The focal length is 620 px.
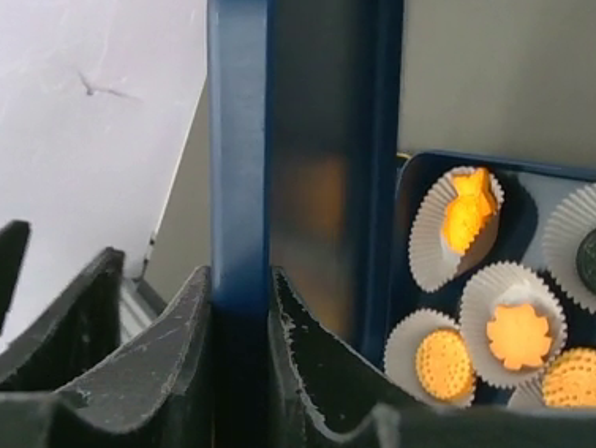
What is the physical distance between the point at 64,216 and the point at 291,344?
0.813 m

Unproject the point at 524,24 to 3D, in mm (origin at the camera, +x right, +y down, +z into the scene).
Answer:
(164, -145, 453)

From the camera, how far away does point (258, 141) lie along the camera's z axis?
10.4 cm

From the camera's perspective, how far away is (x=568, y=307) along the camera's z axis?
39.8 centimetres

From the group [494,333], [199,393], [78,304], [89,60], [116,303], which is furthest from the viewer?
[89,60]

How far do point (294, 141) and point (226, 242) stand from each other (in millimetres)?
57

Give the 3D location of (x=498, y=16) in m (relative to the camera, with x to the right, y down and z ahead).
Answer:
(0.151, -0.157, 0.470)

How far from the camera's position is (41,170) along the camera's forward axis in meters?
0.802

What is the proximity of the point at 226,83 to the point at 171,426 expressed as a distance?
59 millimetres

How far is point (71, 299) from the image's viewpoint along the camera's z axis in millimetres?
293

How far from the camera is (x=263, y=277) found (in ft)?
0.369

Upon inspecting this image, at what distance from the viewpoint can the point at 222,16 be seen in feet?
0.329

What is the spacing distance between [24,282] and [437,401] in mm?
620

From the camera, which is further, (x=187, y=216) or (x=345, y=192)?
(x=187, y=216)

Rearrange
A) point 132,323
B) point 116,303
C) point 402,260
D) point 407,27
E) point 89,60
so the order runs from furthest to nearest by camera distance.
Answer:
point 132,323
point 89,60
point 407,27
point 402,260
point 116,303

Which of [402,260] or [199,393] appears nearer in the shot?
[199,393]

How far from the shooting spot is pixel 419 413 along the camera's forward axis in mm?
35

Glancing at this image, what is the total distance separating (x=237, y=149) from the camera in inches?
4.13

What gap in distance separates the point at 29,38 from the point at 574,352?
68.2 centimetres

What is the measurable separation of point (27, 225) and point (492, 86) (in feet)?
1.129

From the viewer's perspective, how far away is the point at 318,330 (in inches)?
4.10

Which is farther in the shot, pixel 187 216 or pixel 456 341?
pixel 187 216

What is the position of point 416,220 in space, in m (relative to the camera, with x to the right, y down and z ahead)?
(0.086, -0.003, 0.462)
